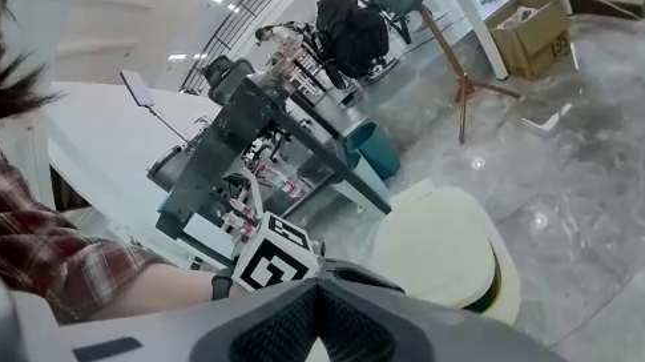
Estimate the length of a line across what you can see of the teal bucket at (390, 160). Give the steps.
True size: about 34.8 cm
Edges: (354, 131), (399, 168)
Apparent size = sqrt((399 - 354)^2 + (168 - 131)^2) = 58 px
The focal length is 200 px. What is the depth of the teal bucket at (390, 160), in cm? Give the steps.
Distance = focal length * true size / apparent size = 200 * 34.8 / 58 = 120.0 cm
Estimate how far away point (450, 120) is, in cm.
103.6
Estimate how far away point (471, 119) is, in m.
0.912
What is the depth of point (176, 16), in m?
4.017
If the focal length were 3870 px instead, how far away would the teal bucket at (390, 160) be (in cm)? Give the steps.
Distance = focal length * true size / apparent size = 3870 * 34.8 / 58 = 2322.0 cm
